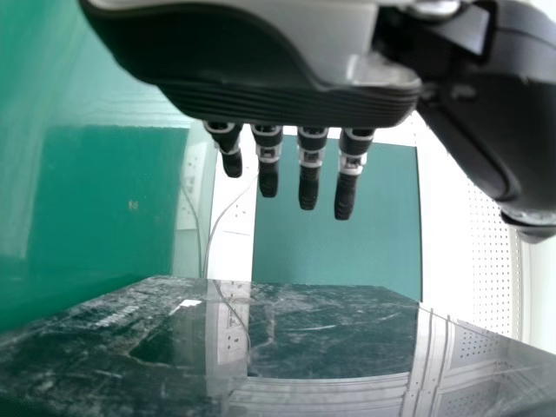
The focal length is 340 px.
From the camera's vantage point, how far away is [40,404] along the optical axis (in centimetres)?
8.7

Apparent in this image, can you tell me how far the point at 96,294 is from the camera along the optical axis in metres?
0.281
